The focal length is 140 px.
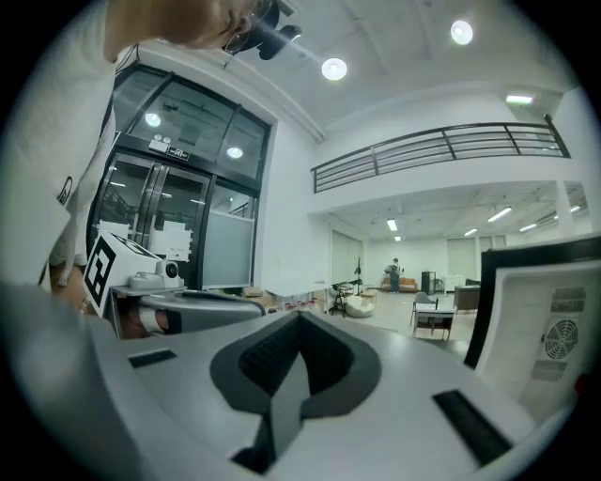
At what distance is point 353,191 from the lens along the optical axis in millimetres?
2651

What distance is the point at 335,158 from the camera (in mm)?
3243

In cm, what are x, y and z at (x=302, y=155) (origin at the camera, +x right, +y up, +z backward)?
(-0.8, 227.4, -337.9)

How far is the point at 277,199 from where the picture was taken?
2703 mm

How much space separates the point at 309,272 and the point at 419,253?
220.89 inches

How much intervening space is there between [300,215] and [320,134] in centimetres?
262.4

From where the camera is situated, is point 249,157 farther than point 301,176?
No

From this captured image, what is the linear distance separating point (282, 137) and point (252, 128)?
2.416 ft

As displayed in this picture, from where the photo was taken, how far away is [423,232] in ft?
15.914

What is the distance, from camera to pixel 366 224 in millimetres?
4916

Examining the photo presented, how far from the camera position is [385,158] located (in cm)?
237.3

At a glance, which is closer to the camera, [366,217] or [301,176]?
[301,176]

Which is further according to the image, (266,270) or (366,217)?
(366,217)

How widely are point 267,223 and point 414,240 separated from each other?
671.6 centimetres

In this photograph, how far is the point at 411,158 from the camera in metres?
2.079

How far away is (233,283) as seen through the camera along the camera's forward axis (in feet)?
7.413

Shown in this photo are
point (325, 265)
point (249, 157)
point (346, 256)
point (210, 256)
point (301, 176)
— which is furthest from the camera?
point (346, 256)

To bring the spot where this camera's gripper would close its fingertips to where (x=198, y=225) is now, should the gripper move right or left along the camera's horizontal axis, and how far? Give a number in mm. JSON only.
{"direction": "left", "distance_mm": 1572}

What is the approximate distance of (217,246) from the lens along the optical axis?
210.1 cm

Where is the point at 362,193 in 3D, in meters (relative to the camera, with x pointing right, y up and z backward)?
(1.135, 0.941, -2.531)

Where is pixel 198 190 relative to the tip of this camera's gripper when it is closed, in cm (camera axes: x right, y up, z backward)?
(-162.3, 85.8, -173.2)

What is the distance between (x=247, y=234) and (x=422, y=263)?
7.134 meters

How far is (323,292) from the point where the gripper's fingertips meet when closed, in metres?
2.939

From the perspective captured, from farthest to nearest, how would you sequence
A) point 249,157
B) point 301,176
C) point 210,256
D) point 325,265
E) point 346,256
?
1. point 346,256
2. point 325,265
3. point 301,176
4. point 249,157
5. point 210,256

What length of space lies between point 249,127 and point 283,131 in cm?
80.3

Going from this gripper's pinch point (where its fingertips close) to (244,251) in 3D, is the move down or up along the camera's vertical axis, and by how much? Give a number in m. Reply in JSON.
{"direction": "down", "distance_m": 0.121}

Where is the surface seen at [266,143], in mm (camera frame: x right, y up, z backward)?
(-869, 2323, -2878)
